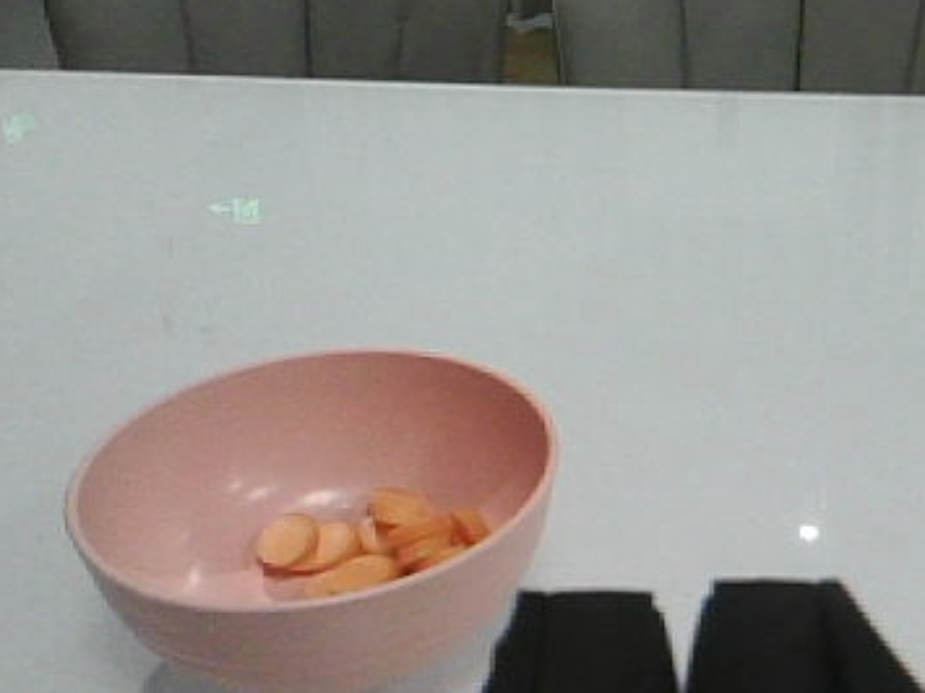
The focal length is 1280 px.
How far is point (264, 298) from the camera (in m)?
0.603
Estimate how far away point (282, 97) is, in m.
0.891
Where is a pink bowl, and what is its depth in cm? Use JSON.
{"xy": [308, 433], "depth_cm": 42.4}
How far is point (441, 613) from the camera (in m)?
0.334
